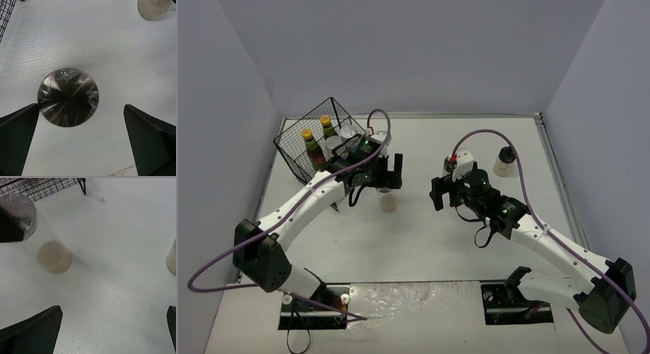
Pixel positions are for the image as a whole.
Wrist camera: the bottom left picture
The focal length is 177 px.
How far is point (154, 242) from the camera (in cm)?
35.6
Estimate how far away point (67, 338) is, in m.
0.328
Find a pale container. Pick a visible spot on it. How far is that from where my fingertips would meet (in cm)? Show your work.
Where the fingertips would meet: at (113, 309), depth ≈ 14.9 cm
Pale container: at (54, 256), depth ≈ 31.5 cm
Forward = object depth - fingertip depth = 31.5 - 14.9 = 16.6 cm
Right of the fingertips ≈ -10.4 cm
Down from the fingertips ≈ -7.1 cm
Total distance = sqrt(forward^2 + right^2 + down^2) = sqrt(16.6^2 + (-10.4)^2 + (-7.1)^2) = 20.8 cm
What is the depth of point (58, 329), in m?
0.144
